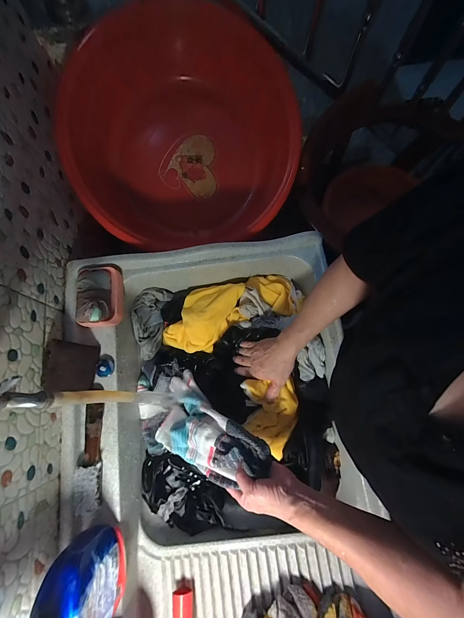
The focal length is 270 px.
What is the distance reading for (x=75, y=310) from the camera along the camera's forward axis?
0.548 meters

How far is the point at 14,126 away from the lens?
47.3cm

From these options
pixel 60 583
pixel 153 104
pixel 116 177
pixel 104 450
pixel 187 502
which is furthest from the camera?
pixel 153 104

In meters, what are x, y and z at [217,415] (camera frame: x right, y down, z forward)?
(-0.029, 0.205, 0.513)

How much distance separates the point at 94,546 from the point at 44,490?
0.386 feet

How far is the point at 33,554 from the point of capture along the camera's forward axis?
1.285 ft

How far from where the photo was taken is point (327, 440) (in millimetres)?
587

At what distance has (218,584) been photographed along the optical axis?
499 mm

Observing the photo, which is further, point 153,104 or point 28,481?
point 153,104

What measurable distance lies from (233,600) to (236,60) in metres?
1.083

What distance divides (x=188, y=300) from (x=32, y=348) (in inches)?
12.72

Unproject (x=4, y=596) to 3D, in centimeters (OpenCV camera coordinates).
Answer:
(-28.7, 36.4, 33.9)

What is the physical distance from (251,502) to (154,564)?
287 mm

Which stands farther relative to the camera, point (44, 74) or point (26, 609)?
point (44, 74)

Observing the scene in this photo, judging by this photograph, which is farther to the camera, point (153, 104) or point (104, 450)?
point (153, 104)

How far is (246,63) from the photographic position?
579 millimetres

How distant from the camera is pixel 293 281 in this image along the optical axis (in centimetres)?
68.2

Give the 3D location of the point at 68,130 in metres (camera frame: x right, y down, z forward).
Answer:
(-0.388, -0.426, 0.638)

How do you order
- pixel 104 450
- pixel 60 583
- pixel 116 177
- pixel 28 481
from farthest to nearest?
pixel 116 177 → pixel 104 450 → pixel 28 481 → pixel 60 583

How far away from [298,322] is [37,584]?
1.847 feet

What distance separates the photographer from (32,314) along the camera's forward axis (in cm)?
45.4

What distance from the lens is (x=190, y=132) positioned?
33.22 inches

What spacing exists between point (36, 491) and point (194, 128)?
94.8cm
